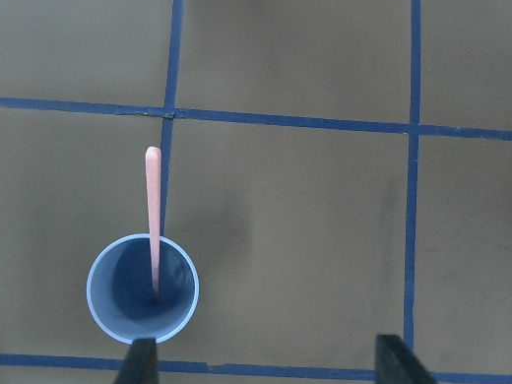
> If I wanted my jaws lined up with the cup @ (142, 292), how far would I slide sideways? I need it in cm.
9.5 cm left
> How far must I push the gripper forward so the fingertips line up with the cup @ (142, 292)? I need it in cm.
About 25.9 cm
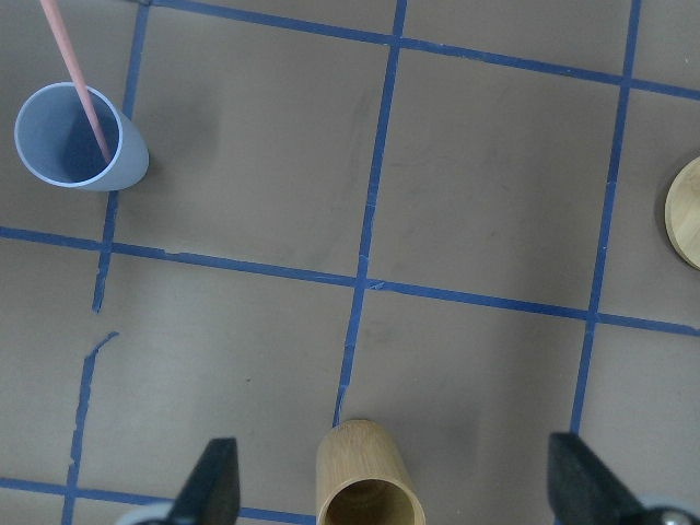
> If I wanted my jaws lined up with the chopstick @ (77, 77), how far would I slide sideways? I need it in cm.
20.9 cm left
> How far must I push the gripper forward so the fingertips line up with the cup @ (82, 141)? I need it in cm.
About 30.9 cm
